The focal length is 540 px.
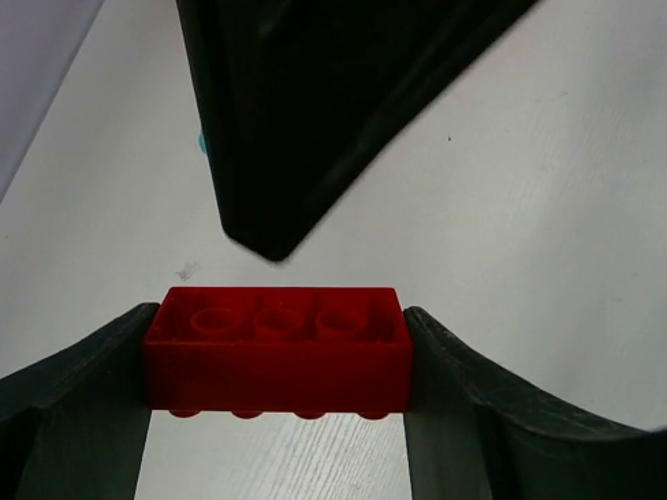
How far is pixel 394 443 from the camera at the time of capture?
33.9cm

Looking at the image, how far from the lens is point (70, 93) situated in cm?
53.7

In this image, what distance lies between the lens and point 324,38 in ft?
0.247

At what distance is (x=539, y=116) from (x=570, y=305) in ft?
0.415

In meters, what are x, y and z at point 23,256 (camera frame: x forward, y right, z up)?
(0.499, -0.303, -0.006)

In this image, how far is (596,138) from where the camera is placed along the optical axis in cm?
34.7

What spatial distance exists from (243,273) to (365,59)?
0.343 m

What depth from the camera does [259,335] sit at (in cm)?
12.6

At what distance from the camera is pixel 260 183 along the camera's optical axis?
0.087 meters

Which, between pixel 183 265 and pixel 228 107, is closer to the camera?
pixel 228 107

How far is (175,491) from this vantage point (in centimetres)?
38.0

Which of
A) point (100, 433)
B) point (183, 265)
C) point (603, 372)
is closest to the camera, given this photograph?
point (100, 433)

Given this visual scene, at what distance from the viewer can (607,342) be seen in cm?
31.5

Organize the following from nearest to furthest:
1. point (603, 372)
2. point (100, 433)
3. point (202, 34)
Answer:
point (202, 34) → point (100, 433) → point (603, 372)

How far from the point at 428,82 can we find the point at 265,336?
2.81 inches

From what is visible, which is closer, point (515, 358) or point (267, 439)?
point (515, 358)

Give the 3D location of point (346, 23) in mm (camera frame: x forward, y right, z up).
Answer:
(74, 2, 31)

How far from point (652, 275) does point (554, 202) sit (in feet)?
0.225

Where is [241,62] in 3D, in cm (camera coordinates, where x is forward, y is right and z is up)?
(7.6, -1.3, 2.7)

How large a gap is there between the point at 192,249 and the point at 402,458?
0.747ft

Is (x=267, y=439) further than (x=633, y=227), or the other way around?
(x=267, y=439)

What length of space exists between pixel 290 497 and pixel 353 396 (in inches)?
10.36

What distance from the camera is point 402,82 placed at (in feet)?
0.257
